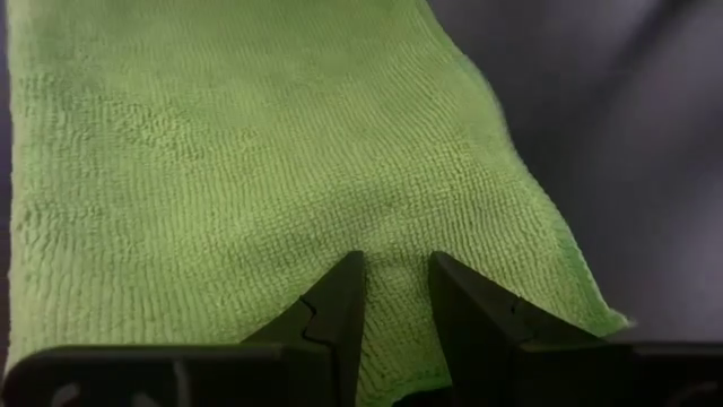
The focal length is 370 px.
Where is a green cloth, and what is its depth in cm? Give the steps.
Location: (257, 136)
Edges: (14, 202), (550, 202)
Span in the image = 550 − 14 = 536 px
Actual span ≈ 16.3 cm
Depth = focal length × actual span ÷ span in the image = 370 × 16.3 ÷ 536 = 11.3 cm
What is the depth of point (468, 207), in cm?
11.9
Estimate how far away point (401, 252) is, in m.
0.112
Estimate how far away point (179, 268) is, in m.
0.104
